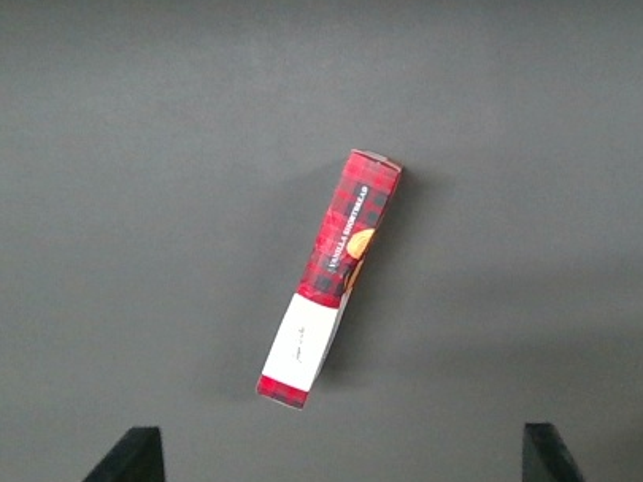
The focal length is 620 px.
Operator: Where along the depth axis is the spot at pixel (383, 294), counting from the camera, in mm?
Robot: 570 mm
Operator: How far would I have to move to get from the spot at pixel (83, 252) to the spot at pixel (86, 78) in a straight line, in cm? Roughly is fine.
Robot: 16 cm
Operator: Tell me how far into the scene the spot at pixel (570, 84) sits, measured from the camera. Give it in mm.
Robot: 518 mm
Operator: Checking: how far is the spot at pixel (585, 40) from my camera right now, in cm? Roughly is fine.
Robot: 51 cm
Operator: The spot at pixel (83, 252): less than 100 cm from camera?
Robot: yes
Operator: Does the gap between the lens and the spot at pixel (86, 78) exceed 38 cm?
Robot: yes
